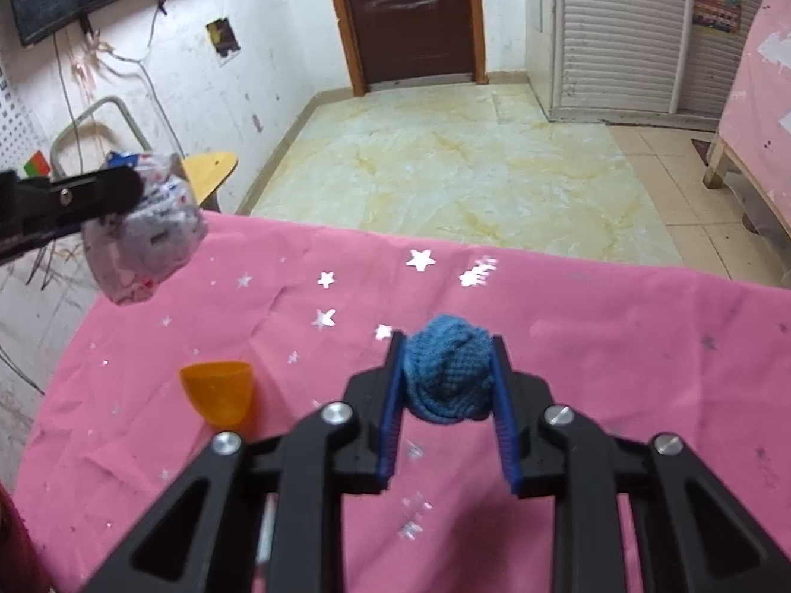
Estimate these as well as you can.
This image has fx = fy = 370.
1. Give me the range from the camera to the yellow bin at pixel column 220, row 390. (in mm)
145 mm
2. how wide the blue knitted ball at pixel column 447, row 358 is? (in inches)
1.0 in
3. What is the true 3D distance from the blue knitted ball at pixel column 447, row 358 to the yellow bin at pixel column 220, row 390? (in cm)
12.4 cm
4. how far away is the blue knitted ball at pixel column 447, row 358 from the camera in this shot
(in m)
0.101 m
